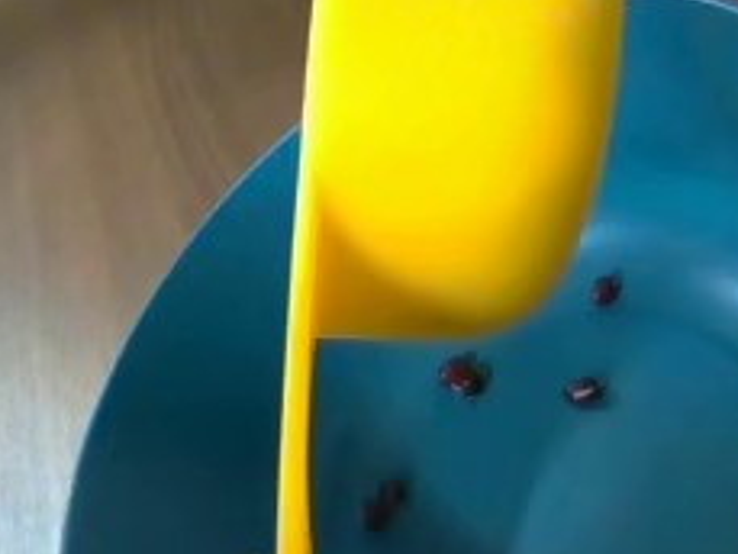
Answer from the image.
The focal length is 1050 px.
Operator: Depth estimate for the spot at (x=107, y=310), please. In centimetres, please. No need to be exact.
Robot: ~47 centimetres
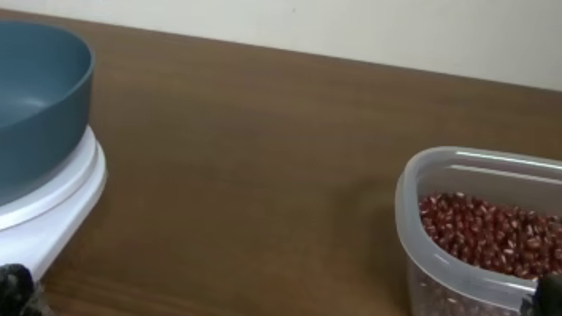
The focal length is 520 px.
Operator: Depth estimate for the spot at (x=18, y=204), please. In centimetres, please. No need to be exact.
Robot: ~31 centimetres
